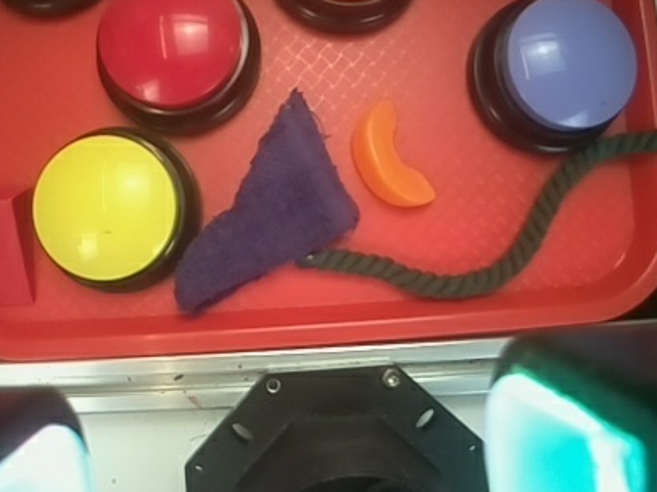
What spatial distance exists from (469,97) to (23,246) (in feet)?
0.865

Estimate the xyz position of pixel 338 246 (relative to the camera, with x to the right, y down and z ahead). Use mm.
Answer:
(6, 0, 295)

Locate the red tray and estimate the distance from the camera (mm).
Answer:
(16,320), 293 mm

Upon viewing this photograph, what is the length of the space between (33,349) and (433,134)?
25.3 cm

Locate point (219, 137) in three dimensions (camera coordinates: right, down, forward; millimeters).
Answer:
(-60, -60, 291)

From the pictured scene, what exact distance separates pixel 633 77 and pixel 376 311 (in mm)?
183

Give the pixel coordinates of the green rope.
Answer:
(511,262)

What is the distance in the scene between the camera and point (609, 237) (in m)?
0.311

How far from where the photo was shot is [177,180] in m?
0.269

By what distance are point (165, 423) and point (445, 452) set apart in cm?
15.2

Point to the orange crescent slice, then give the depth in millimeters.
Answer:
(388, 158), 283 millimeters

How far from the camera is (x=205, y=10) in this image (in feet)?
0.841

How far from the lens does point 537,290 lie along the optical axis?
0.305 metres

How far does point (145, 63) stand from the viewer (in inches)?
10.07

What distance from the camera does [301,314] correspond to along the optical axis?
0.293m

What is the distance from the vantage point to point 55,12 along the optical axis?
28.3 centimetres

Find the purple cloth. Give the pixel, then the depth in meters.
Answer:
(274, 208), 0.281 meters

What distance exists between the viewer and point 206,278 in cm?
28.4
